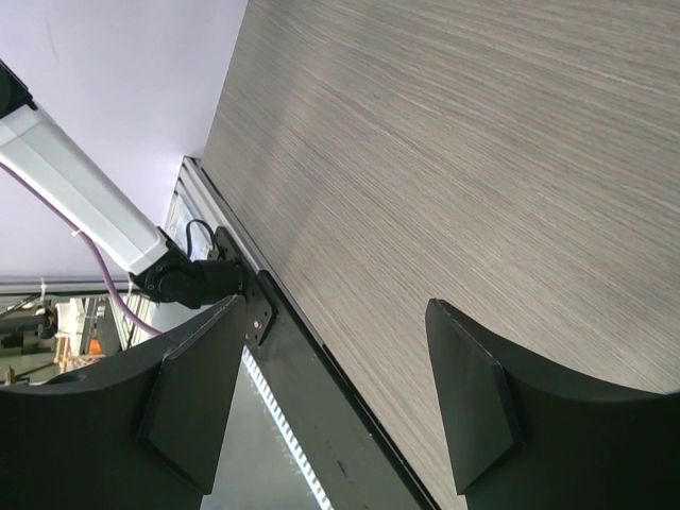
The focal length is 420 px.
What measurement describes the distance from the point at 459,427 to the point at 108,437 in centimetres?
8.2

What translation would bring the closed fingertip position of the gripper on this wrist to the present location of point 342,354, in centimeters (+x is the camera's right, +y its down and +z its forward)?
(0.4, 8.7, 28.8)

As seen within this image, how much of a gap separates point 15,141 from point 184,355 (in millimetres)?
379

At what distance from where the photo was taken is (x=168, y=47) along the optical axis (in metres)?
0.646

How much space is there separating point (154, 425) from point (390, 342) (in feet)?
1.063

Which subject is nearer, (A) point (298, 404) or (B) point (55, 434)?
(B) point (55, 434)

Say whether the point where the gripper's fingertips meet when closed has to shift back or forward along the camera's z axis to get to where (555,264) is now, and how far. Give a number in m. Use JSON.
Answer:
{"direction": "forward", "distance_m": 0.129}

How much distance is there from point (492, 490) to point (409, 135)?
0.329 m

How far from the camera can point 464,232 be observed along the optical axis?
33.0cm

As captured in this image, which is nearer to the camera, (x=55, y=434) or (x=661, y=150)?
(x=55, y=434)

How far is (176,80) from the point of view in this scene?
683 mm

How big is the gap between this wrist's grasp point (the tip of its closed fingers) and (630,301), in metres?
0.199

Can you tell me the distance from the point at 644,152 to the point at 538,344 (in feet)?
0.448

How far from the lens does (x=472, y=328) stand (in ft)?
0.357

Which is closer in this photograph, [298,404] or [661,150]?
[661,150]

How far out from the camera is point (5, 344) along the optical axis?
4028mm

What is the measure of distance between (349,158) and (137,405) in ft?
1.265

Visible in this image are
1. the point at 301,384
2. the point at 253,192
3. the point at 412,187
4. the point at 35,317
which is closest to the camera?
the point at 412,187

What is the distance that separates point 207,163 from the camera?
0.696 m

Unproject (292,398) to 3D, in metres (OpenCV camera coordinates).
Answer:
(-0.058, 0.173, 0.497)

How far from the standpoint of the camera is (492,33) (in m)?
0.314

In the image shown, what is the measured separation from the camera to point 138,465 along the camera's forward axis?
0.073 meters

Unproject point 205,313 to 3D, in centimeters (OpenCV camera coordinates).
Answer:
(-3.9, 1.7, 11.8)

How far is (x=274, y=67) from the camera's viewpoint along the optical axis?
0.545 metres

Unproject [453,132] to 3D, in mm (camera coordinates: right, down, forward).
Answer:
(91, -100, 340)

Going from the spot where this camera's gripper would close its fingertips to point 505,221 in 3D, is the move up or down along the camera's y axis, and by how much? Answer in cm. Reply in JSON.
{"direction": "up", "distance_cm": 4.2}

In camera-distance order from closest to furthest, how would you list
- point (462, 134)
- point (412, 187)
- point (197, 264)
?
point (462, 134)
point (412, 187)
point (197, 264)
